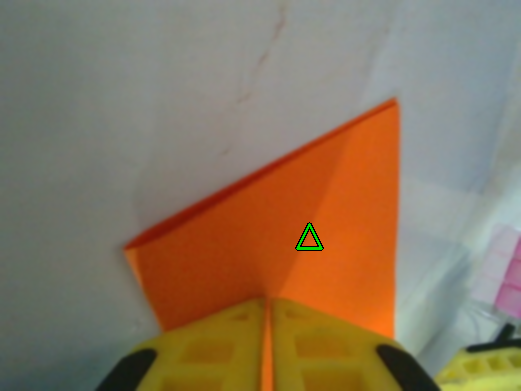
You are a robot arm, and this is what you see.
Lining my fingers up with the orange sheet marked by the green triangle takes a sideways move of 1.3 cm right.
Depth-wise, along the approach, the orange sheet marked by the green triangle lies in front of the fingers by 1.4 cm.
